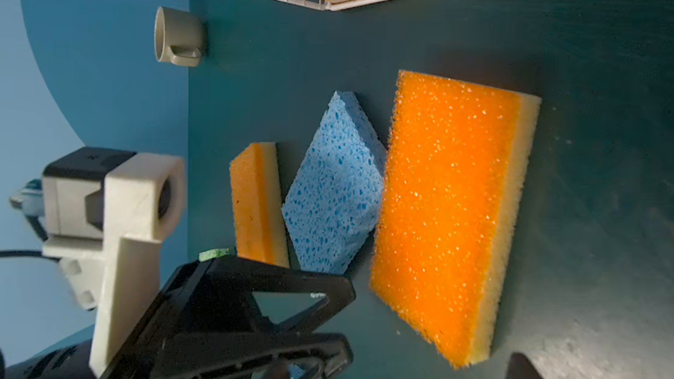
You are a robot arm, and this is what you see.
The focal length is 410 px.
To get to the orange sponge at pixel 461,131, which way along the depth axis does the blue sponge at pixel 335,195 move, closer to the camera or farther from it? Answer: closer
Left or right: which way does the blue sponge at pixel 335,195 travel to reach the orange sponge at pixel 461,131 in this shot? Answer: right
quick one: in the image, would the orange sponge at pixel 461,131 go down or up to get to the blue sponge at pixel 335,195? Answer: down
